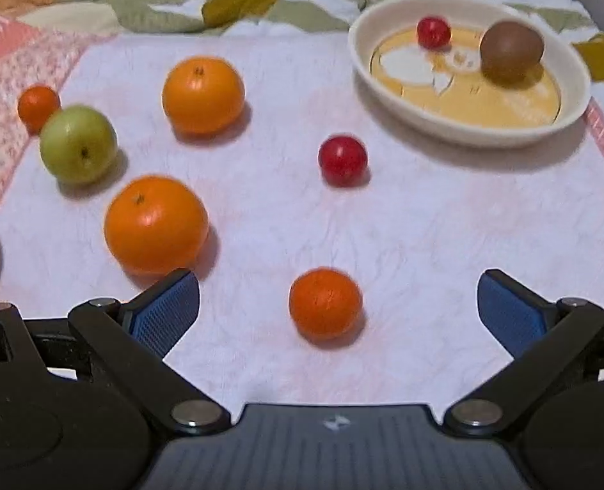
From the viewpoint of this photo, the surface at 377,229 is 28.2 cm away.
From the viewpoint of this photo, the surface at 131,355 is 7.7 cm away.
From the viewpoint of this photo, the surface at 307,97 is 35.1 cm away.
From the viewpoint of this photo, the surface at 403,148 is 31.9 cm away.
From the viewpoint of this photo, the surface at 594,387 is 5.9 cm away.
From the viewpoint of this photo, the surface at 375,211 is 28.9 cm away.
